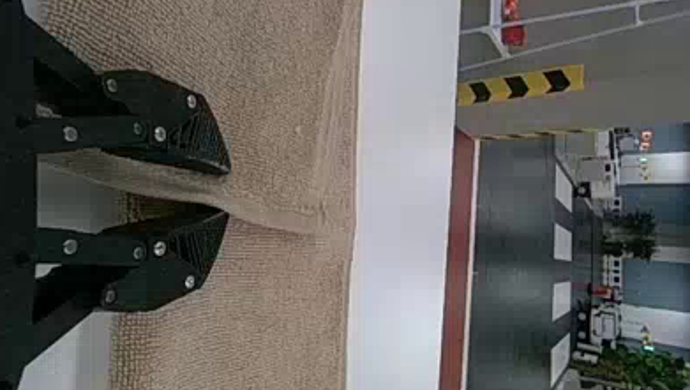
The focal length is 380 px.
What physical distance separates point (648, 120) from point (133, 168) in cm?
269.2

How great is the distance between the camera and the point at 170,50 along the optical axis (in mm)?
196

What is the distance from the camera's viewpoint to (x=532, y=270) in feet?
15.189

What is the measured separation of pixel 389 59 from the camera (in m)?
0.359

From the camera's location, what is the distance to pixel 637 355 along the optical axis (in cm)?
733.0

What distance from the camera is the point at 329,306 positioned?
0.287 metres

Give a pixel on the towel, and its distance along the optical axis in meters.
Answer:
(277, 112), 0.247 meters

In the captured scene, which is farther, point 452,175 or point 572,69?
point 452,175

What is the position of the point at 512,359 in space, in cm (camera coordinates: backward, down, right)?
(-390.8, 169.6, 173.4)

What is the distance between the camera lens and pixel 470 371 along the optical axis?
294.0 centimetres

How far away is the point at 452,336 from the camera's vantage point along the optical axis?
268.7 cm

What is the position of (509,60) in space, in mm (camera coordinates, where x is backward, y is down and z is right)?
(-1944, -697, 853)

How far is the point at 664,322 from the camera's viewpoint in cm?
1153.2

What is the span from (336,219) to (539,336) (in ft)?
18.199

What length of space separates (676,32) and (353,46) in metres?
1.949

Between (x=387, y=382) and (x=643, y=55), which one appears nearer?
(x=387, y=382)

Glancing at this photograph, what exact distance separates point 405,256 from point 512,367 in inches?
167.79

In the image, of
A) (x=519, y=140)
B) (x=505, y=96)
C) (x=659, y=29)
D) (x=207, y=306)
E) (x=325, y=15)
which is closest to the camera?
(x=207, y=306)
